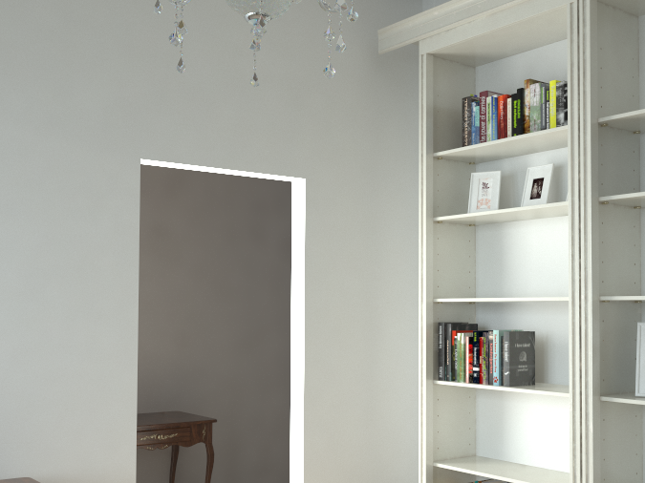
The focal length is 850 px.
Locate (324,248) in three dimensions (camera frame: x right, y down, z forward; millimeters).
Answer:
(10, 38, 4383)

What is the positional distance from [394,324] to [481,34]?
159cm

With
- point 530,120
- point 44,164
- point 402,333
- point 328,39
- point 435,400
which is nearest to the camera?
point 328,39

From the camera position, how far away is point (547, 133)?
373cm

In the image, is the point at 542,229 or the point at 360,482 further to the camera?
the point at 360,482

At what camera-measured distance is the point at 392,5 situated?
188 inches

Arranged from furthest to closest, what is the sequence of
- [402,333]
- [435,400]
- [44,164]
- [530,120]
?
[402,333] > [435,400] > [530,120] > [44,164]

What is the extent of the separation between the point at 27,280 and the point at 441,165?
6.89 ft

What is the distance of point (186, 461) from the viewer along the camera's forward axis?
5.61 meters

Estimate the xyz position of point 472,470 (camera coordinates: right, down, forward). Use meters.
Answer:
(0.71, 1.08, 3.97)

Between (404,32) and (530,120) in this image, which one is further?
(404,32)

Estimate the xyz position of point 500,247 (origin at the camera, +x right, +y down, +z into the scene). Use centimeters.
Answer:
(91, 3, 434)

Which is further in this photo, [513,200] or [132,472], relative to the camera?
[513,200]

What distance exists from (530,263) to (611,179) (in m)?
0.72

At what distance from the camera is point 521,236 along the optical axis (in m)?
4.23

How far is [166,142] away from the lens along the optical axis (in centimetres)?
389

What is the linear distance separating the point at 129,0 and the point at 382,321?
2.06 meters

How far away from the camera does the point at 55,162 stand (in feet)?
11.7

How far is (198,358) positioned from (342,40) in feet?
13.7

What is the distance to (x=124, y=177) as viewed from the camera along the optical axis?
12.3 ft

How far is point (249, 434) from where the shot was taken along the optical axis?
5.91 meters

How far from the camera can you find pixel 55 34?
142 inches

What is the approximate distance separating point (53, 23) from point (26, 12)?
0.11 metres
